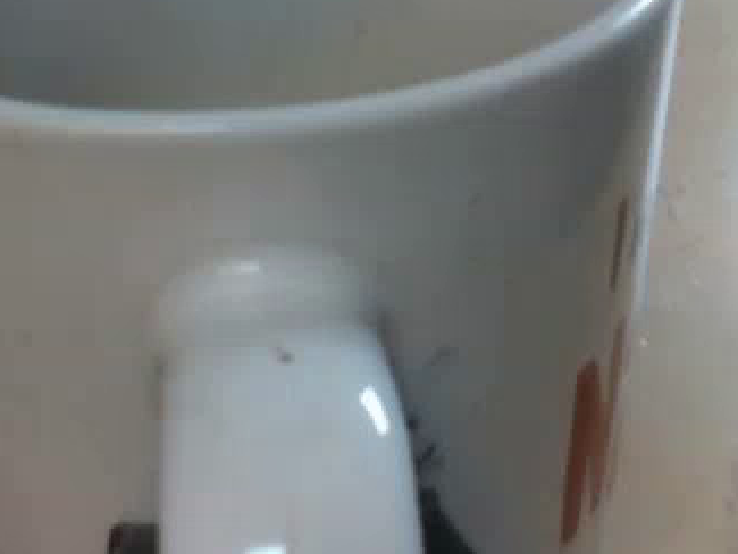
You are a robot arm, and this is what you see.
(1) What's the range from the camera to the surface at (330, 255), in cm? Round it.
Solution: I'd estimate 11 centimetres.
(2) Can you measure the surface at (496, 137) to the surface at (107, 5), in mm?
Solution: Roughly 67 millimetres in a straight line.
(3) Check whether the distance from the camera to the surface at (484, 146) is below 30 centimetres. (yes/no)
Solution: Yes
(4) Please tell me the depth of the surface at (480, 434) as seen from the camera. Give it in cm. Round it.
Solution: Maybe 13 centimetres.
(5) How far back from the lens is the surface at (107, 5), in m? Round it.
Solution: About 0.16 metres from the camera.
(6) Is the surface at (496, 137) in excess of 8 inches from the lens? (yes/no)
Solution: No
